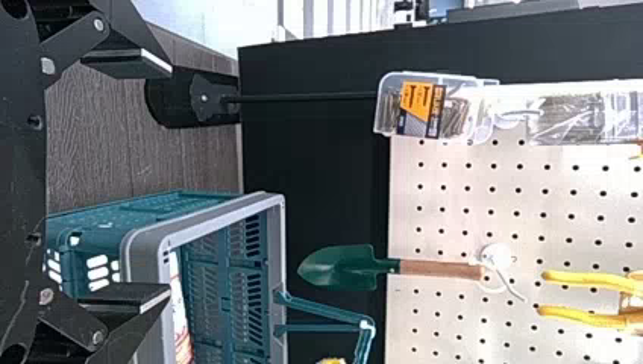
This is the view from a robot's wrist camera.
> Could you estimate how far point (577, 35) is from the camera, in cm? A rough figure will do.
Point (577, 35) sits about 40 cm away.
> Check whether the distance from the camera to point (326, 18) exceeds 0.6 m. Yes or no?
yes
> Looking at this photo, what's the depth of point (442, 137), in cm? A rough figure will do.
The camera is 34 cm from point (442, 137).
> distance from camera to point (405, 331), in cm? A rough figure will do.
About 46 cm from the camera.
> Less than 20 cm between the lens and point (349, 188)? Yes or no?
no
